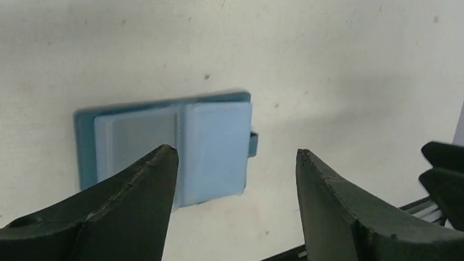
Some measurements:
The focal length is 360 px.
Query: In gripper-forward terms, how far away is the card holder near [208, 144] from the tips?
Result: About 10.3 cm.
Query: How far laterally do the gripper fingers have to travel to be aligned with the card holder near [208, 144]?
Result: 3.1 cm to the left.
